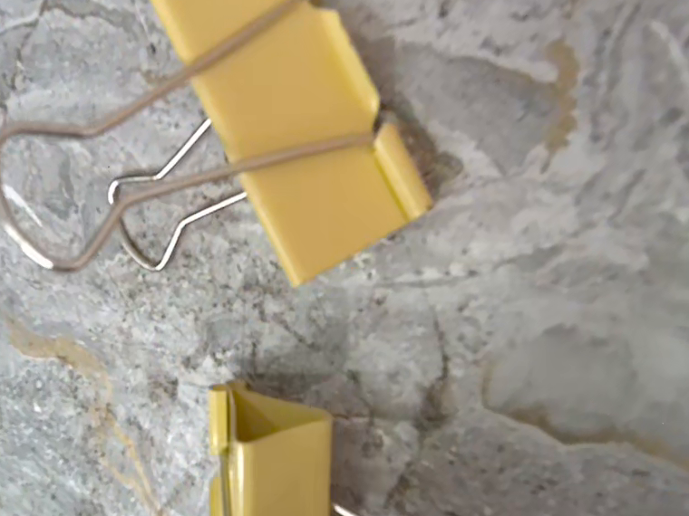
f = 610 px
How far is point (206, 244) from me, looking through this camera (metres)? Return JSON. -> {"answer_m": 0.120}
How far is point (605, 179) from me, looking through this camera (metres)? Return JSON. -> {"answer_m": 0.099}
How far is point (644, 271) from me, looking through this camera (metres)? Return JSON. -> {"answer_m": 0.099}
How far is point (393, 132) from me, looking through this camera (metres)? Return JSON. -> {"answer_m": 0.100}
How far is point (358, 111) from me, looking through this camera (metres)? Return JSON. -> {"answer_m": 0.100}
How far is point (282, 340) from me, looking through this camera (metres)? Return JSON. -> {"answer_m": 0.118}
